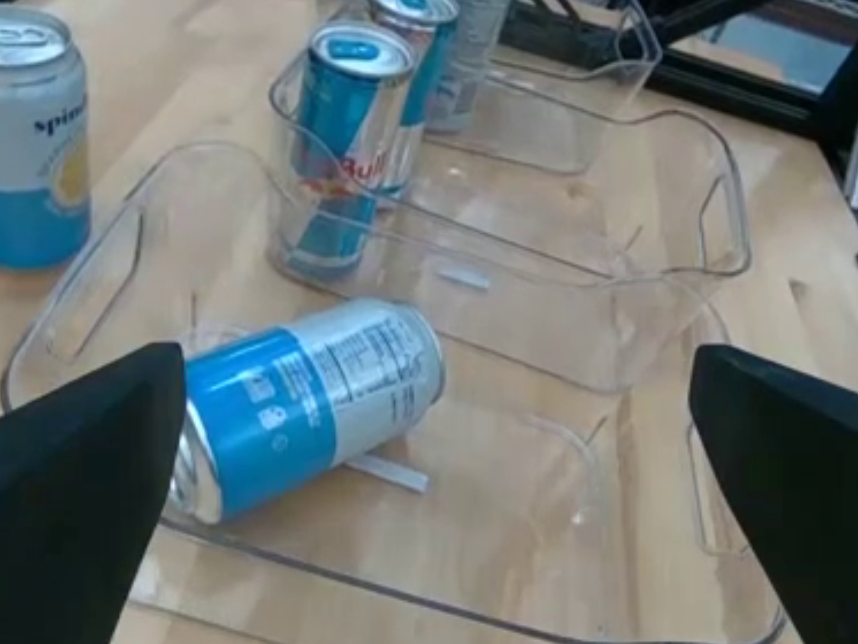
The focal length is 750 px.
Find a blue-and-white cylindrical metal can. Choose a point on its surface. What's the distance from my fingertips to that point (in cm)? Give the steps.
Where the fingertips would meet: at (452, 378), depth ≈ 11.0 cm
Blue-and-white cylindrical metal can: at (304, 401), depth ≈ 29.2 cm
Ahead = object depth - fingertip depth = 29.2 - 11.0 = 18.2 cm
Right of the fingertips ≈ -4.1 cm
Down from the fingertips ≈ 4.1 cm
Total distance = √(ahead² + right² + down²) = √(18.2² + (-4.1)² + 4.1²) = 19.1 cm
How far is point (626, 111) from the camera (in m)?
0.711
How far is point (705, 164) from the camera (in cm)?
65.0
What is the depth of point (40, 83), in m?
0.331
